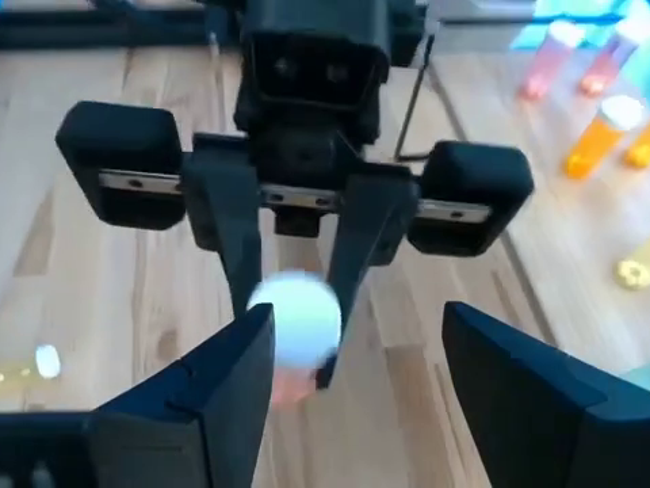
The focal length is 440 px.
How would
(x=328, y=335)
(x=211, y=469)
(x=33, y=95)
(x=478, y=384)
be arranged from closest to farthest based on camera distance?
(x=211, y=469) < (x=478, y=384) < (x=328, y=335) < (x=33, y=95)

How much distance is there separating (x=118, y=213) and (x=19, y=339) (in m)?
0.287

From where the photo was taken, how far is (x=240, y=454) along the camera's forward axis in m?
0.077

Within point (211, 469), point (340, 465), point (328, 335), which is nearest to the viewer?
point (211, 469)

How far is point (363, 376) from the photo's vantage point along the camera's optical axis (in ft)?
1.309

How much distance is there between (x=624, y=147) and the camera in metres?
0.377

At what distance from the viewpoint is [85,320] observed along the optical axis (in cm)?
40.2

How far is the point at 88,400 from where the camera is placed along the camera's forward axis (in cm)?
36.6

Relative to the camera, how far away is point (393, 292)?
0.446 m

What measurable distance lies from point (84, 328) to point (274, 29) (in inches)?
14.19

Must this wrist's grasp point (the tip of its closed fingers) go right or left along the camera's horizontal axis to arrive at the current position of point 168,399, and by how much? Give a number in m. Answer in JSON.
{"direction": "left", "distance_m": 0.032}

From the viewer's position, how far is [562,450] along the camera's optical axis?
0.062 m

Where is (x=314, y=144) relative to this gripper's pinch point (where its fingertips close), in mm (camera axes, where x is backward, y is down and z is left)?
(-65, -58, 14)

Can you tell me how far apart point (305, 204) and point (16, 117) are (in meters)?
0.512

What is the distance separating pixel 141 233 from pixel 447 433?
13.90 inches

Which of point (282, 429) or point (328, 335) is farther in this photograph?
point (282, 429)

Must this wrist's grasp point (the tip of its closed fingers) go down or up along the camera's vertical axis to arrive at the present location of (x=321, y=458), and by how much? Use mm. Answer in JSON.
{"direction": "down", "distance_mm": 158}

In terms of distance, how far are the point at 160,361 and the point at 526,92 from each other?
0.413 meters

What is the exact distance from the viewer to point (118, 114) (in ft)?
0.517

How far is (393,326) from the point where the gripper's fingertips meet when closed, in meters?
0.329

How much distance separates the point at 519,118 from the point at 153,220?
1.072ft

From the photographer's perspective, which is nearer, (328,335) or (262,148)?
(328,335)

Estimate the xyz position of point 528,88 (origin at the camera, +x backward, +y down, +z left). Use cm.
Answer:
(-40.7, -14.4, -19.0)

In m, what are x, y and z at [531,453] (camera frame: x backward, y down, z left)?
(-0.070, 0.034, -0.033)

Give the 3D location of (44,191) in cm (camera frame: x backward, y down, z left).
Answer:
(-47.2, -5.7, 30.5)

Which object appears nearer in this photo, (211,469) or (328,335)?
(211,469)

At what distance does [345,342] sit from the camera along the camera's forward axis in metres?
0.414
